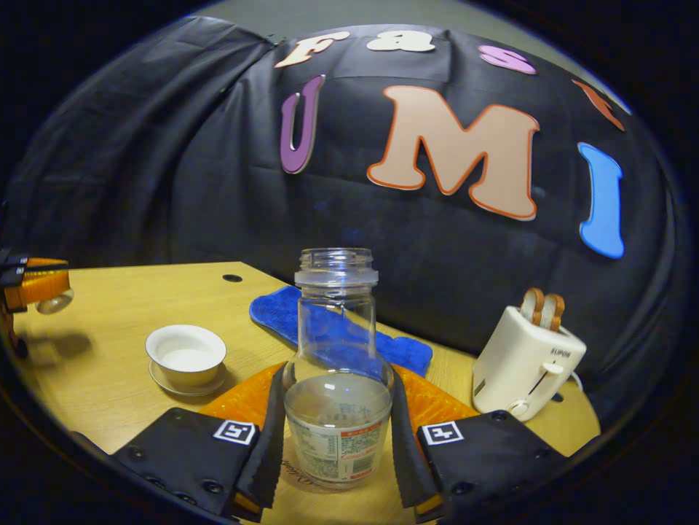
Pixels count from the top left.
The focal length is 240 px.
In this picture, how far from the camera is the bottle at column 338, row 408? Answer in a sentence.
The bottle at column 338, row 408 sits 0.097 meters from the camera.

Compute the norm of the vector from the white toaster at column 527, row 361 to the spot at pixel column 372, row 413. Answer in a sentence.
A string stretched from the white toaster at column 527, row 361 to the spot at pixel column 372, row 413 would measure 0.281 meters.

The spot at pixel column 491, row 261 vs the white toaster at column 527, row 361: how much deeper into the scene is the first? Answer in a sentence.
From the viewpoint, the spot at pixel column 491, row 261 is farther than the white toaster at column 527, row 361 by approximately 0.225 meters.

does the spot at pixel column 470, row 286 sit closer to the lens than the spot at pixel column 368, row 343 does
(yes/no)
no

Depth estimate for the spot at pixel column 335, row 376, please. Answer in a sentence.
The image puts the spot at pixel column 335, row 376 at a depth of 0.107 meters.

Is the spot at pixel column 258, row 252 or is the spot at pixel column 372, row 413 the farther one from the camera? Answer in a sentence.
Seen from the camera, of the spot at pixel column 258, row 252 and the spot at pixel column 372, row 413 the further one is the spot at pixel column 258, row 252.

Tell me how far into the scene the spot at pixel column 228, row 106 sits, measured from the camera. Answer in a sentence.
The image puts the spot at pixel column 228, row 106 at a depth of 0.645 meters.

